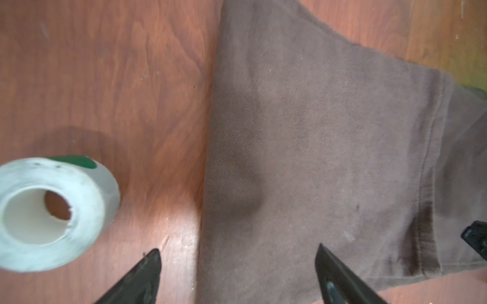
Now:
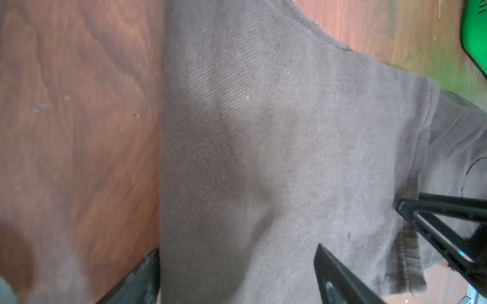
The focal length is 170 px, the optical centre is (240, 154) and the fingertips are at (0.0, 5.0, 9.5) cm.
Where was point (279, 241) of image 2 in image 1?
[290, 194]
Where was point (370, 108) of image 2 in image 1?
[378, 94]
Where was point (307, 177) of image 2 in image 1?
[317, 145]
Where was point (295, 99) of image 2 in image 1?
[307, 80]
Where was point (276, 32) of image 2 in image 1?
[293, 29]
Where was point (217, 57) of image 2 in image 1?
[252, 43]
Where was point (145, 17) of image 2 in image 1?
[205, 23]
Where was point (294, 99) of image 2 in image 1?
[306, 79]
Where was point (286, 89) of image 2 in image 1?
[299, 70]
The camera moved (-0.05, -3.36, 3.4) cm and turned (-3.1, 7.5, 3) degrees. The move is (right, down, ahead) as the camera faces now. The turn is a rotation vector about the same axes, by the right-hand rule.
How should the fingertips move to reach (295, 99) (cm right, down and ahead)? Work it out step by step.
In image 1: (307, 80)
Lens distortion: small, but non-square pixels can throw off triangulation
Depth by eye ≈ 11.4 cm
Right of the camera ≈ 3.7 cm
Down from the camera ≈ -3.5 cm
From the fingertips = (right, down, depth) - fingertips = (3.7, -3.5, 11.4) - (0.0, 5.0, 9.5) = (3.7, -8.5, 1.9) cm
Between the fingers? no
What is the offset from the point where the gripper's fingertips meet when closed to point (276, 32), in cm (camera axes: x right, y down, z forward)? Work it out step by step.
In image 1: (293, 29)
Lens distortion: small, but non-square pixels can throw off triangulation
Depth by eye ≈ 10.0 cm
Right of the camera ≈ 2.1 cm
Down from the camera ≈ -6.7 cm
From the fingertips = (right, down, depth) - fingertips = (2.1, -6.7, 10.0) - (0.0, 5.0, 9.5) = (2.1, -11.7, 0.5) cm
Between the fingers? no
